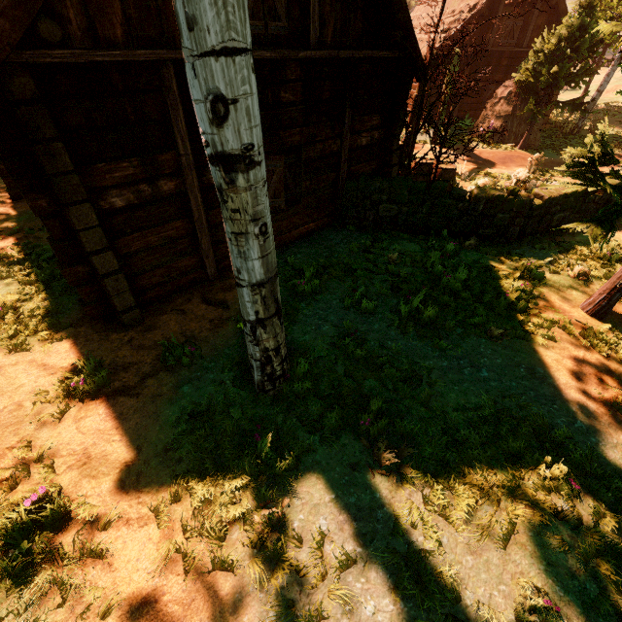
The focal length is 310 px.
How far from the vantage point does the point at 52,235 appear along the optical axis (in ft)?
14.3

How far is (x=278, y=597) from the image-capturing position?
2.84m

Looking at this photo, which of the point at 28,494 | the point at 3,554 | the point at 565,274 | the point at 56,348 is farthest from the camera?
the point at 565,274

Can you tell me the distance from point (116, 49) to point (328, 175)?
476 cm

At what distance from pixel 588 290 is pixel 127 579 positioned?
8991 millimetres

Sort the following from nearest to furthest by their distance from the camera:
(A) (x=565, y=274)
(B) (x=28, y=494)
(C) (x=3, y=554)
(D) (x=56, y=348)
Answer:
(C) (x=3, y=554)
(B) (x=28, y=494)
(D) (x=56, y=348)
(A) (x=565, y=274)

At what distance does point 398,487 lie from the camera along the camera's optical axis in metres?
3.57

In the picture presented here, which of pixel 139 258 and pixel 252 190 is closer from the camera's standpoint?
pixel 252 190

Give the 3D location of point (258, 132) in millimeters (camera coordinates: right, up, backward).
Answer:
(-406, 1366, -2383)

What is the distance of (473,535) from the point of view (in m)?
3.20

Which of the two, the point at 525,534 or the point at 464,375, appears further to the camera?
the point at 464,375

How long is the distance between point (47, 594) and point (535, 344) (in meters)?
7.00

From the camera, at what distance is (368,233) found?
8.30 meters

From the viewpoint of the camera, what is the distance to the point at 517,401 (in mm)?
4453

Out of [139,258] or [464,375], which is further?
[139,258]

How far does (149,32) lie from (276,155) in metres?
2.60

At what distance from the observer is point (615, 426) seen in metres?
4.29

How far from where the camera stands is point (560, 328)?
5645 mm

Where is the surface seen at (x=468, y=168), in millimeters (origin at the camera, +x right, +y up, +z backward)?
(6645, 5991, -13086)

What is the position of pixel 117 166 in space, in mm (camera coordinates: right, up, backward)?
(-2779, 2068, -4457)

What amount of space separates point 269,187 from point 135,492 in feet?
18.7

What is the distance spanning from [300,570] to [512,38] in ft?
85.0

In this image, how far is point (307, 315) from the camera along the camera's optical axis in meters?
5.78
